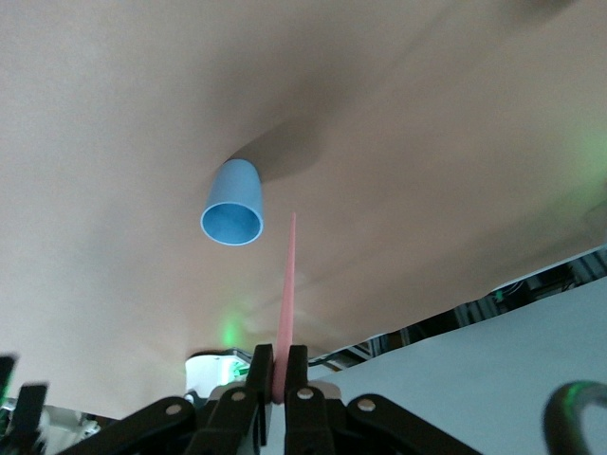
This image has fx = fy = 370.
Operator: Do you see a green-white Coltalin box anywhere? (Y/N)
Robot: N
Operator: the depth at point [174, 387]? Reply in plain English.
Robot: Maybe 1149 millimetres.
